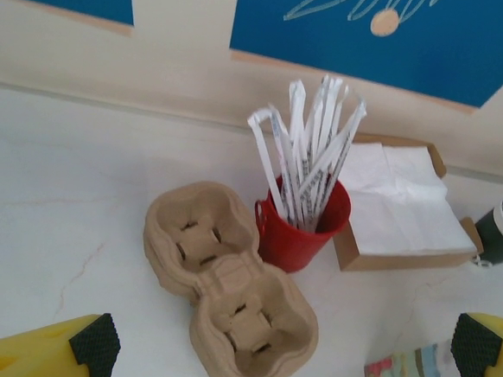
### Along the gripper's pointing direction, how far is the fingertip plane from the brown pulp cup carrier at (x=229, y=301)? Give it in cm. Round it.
19 cm

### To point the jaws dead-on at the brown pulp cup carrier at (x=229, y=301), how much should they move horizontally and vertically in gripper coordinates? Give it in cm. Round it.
5 cm left, 16 cm down

